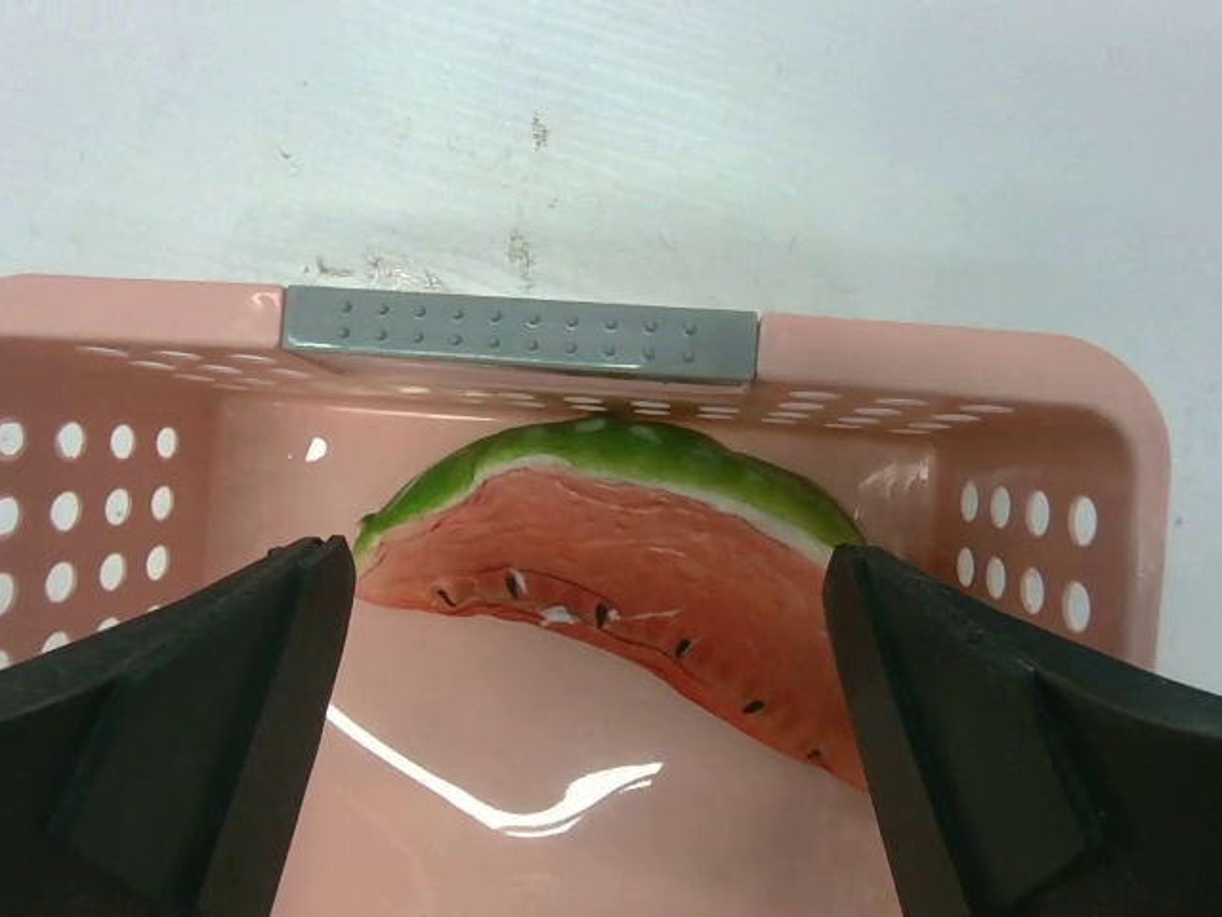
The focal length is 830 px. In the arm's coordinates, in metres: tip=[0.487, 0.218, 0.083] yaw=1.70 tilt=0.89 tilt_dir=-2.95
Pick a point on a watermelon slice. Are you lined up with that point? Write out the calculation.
Watermelon slice: pixel (600, 530)
Going straight down, the gripper lands at: (599, 543)
Offset right in the picture ≈ 0.000 m
Offset up in the picture ≈ 0.003 m
Picture right, in the arm's axes = (cos(yaw), sin(yaw)) = (cos(1.70), sin(1.70)) = (-0.129, 0.992)
Picture up, in the arm's axes = (-sin(yaw), cos(yaw)) = (-0.992, -0.129)
Move = offset right * picture right + offset up * picture up = 0.000 * (-0.129, 0.992) + 0.003 * (-0.992, -0.129) = (-0.003, 0.000) m
Goal = tip + move = (0.487, 0.218) + (-0.003, 0.000) = (0.484, 0.218) m
Distance to move = sqrt((-0.003)^2 + 0.000^2) = 0.003 m
Lined up (within 0.02 m)? 0.003 < 0.02, so yes
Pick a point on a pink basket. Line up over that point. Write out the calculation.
Pink basket: pixel (146, 444)
Going straight down, the gripper lands at: (599, 543)
Offset right in the picture ≈ -0.107 m
Offset up in the picture ≈ 0.021 m
Picture right, in the arm's axes = (cos(yaw), sin(yaw)) = (cos(1.70), sin(1.70)) = (-0.129, 0.992)
Picture up, in the arm's axes = (-sin(yaw), cos(yaw)) = (-0.992, -0.129)
Move = offset right * picture right + offset up * picture up = -0.107 * (-0.129, 0.992) + 0.021 * (-0.992, -0.129) = (-0.007, -0.109) m
Goal = tip + move = (0.487, 0.218) + (-0.007, -0.109) = (0.480, 0.109) m
Distance to move = sqrt((-0.007)^2 + (-0.109)^2) = 0.109 m
Lined up already (within 0.02 m)? 0.109 >= 0.02, so no
